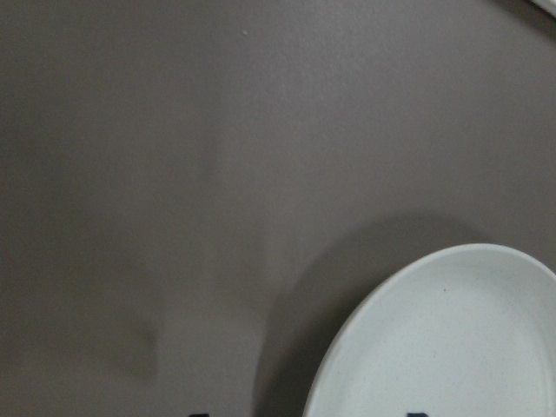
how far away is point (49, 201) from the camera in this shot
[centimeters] Estimated at 16.3 cm.
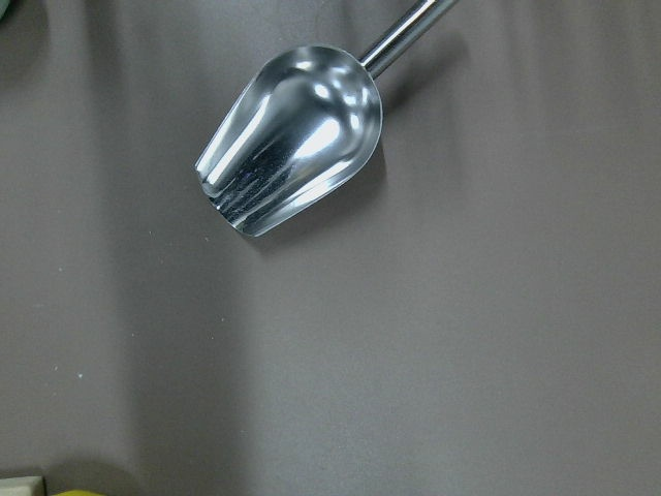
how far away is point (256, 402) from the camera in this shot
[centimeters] Estimated at 36.5 cm.
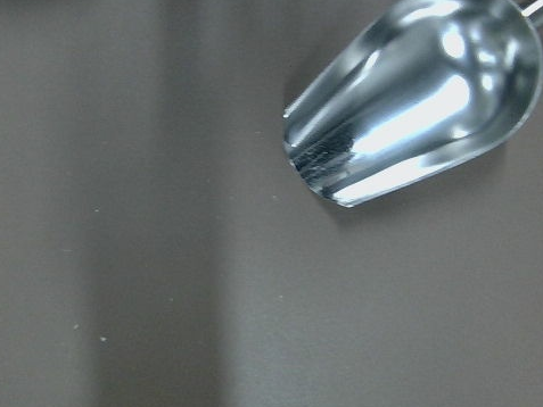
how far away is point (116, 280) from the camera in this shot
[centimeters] Estimated at 33.7 cm.
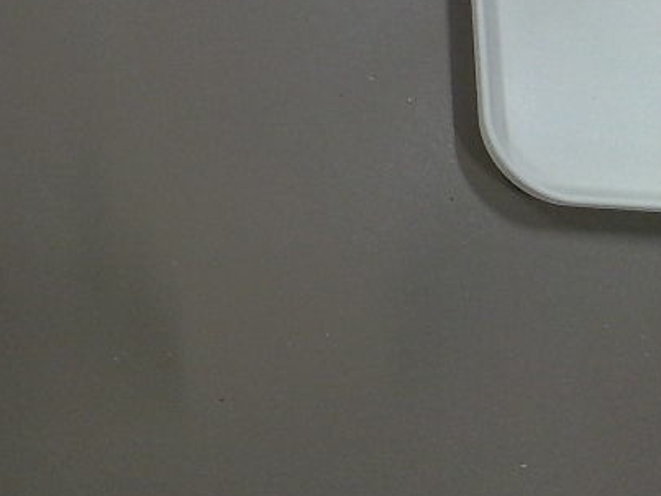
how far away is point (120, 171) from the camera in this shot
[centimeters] Estimated at 27.2 cm.
